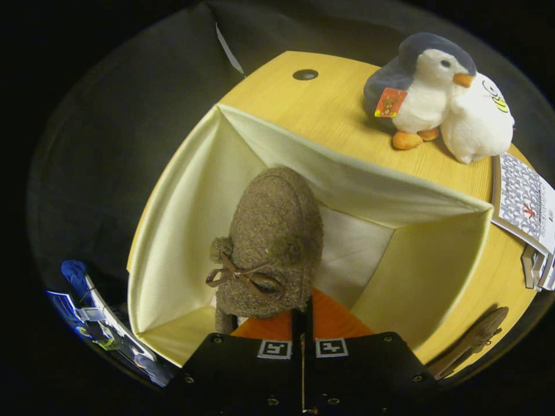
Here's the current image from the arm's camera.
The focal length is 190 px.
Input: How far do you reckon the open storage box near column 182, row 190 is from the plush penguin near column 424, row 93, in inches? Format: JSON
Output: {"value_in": 11.4}
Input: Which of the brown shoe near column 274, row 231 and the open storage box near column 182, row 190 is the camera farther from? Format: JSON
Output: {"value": "open storage box"}
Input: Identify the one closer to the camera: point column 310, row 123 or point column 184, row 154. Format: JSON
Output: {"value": "point column 184, row 154"}
